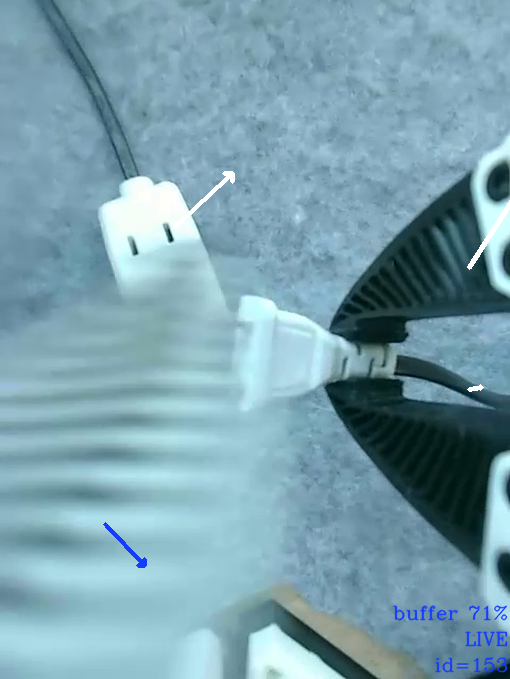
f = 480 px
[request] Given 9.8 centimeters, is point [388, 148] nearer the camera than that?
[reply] no
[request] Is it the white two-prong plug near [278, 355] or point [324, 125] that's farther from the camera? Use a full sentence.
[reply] Of the pair the white two-prong plug near [278, 355] and point [324, 125], the one farther out is point [324, 125].
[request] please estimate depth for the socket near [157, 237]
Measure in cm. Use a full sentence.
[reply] The estimated depth of the socket near [157, 237] from the camera is 14.8 centimeters.
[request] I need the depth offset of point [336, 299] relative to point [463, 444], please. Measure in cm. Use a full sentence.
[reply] Compared with point [463, 444], point [336, 299] is farther from the lens by 8.5 centimeters.
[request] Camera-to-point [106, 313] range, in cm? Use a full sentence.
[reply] From the viewpoint of this photo, point [106, 313] is 16.5 centimeters away.
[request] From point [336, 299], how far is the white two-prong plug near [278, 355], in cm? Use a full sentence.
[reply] The straight-line distance between point [336, 299] and the white two-prong plug near [278, 355] is 5.8 centimeters.
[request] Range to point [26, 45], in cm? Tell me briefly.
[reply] Point [26, 45] sits 17.3 centimeters from the camera.
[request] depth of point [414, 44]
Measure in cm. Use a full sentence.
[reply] Seen from the camera, point [414, 44] lies at a depth of 17.7 centimeters.
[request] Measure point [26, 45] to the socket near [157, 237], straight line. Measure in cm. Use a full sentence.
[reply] Point [26, 45] and the socket near [157, 237] sit about 9.4 centimeters from each other.
